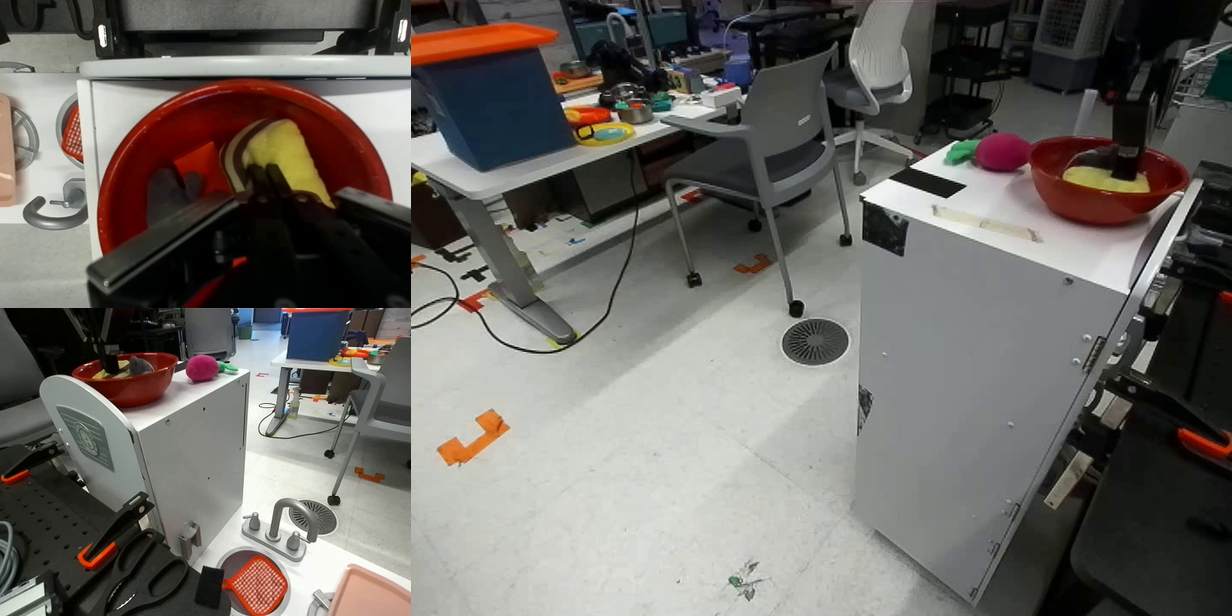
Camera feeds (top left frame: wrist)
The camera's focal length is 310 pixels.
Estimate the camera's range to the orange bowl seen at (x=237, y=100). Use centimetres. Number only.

17.3

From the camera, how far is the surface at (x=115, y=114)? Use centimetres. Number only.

21.1

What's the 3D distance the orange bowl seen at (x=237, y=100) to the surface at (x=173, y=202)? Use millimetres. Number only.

68

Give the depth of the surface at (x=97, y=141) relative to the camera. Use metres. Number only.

0.216

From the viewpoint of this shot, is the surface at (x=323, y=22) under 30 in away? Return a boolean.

True

